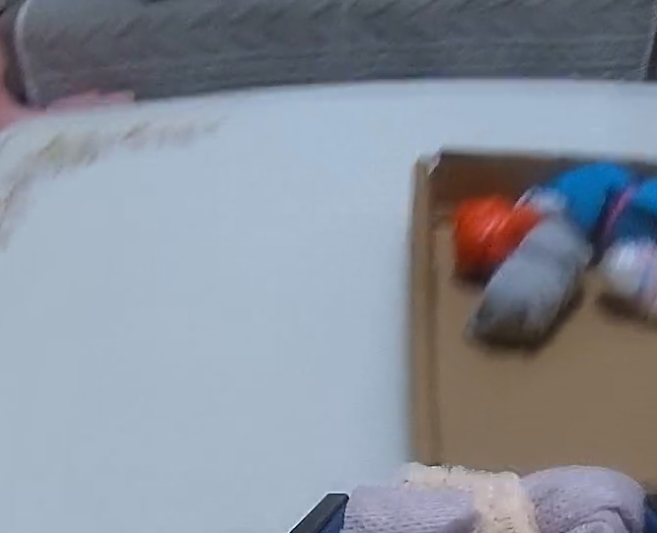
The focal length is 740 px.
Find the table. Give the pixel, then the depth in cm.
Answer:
(109, 318), 41.1 cm

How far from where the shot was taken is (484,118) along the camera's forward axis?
1.838ft

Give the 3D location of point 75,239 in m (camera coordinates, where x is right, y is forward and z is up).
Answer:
(-0.171, 0.477, 0.020)

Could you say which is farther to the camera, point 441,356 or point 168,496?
point 441,356

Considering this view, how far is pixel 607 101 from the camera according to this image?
0.58m

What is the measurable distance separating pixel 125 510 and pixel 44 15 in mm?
1117

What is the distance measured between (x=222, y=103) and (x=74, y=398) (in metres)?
0.32

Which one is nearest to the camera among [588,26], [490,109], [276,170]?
[276,170]

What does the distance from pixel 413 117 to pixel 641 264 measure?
10.25 inches

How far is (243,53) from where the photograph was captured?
4.005 feet

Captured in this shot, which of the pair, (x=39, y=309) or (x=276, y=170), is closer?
(x=39, y=309)

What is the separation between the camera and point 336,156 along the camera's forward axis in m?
0.53

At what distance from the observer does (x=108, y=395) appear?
0.36 metres

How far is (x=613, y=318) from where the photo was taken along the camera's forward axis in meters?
0.36

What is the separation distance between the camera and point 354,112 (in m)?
0.58

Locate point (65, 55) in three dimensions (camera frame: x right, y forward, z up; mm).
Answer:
(-471, 1206, 367)

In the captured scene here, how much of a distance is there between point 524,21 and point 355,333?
982mm

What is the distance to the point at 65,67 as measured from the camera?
1.22 meters
